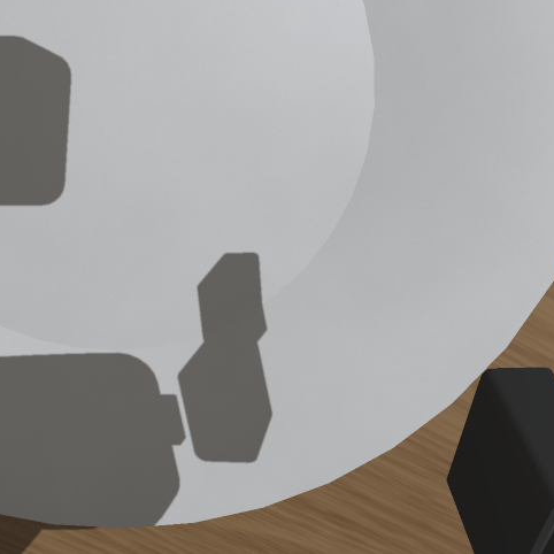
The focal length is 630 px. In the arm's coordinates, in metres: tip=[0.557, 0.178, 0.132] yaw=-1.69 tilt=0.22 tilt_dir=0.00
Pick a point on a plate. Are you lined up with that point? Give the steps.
Plate: pixel (185, 194)
Where the gripper would land: (207, 227)
Error right in the picture ≈ -0.006 m
Error up in the picture ≈ 0.009 m
Picture right, in the arm's axes = (cos(yaw), sin(yaw)) = (cos(-1.69), sin(-1.69)) = (-0.119, -0.993)
Picture up, in the arm's axes = (-sin(yaw), cos(yaw)) = (0.993, -0.119)
Move = error right × picture right + error up × picture up = -0.006 × (-0.119, -0.993) + 0.009 × (0.993, -0.119) = (0.010, 0.005) m
Goal = tip + move = (0.557, 0.178) + (0.010, 0.005) = (0.567, 0.183) m
Distance to move = √(0.010² + 0.005²) = 0.011 m
Lined up (within 0.02 m)? 0.011 < 0.02, so yes
